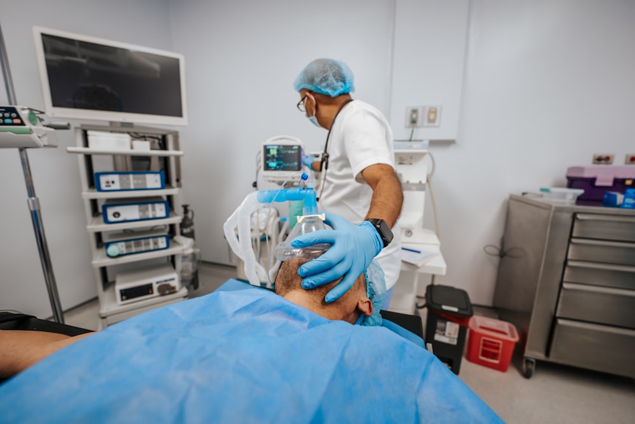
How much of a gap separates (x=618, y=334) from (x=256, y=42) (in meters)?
3.21

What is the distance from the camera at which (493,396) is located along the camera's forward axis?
1429 millimetres

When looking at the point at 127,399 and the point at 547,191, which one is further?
the point at 547,191

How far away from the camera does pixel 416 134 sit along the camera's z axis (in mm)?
2020

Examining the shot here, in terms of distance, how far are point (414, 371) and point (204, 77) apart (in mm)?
2961

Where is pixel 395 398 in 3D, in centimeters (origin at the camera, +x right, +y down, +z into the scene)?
(13, 31, 43)

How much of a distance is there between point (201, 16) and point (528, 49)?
2.76 m

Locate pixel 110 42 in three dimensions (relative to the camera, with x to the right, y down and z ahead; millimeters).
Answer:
(-1271, -1039, 1589)

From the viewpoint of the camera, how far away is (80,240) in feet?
6.75

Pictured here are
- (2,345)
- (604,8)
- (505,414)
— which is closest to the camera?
(2,345)

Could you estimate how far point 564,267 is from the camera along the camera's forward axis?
4.67 ft

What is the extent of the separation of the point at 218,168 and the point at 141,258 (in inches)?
48.8

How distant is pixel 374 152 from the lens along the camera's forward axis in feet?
2.94

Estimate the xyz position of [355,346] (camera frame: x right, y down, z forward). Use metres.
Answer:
(0.07, 0.23, 0.45)

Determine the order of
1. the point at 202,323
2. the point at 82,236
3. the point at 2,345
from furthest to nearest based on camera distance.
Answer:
the point at 82,236, the point at 2,345, the point at 202,323

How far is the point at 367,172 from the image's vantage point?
0.89 m

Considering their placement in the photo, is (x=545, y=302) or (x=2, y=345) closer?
(x=2, y=345)

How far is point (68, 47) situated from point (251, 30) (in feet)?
4.57

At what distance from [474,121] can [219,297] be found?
7.14 feet

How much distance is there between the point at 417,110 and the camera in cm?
197

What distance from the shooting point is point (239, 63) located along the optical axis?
2.44m

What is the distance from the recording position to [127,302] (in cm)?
173

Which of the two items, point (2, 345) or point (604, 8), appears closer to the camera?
point (2, 345)
